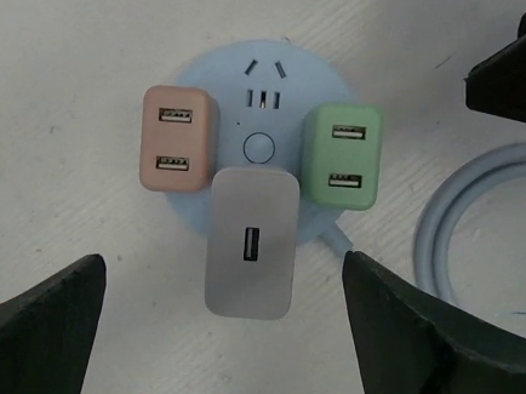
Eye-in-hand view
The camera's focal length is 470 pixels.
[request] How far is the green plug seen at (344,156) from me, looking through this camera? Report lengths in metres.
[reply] 0.175 m.
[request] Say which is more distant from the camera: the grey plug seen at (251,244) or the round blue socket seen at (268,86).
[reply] The round blue socket.
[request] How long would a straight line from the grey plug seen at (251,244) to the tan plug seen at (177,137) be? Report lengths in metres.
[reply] 0.048 m.
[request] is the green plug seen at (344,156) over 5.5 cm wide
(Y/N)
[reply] N.
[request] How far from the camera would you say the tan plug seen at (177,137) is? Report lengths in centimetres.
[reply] 17.6 cm.
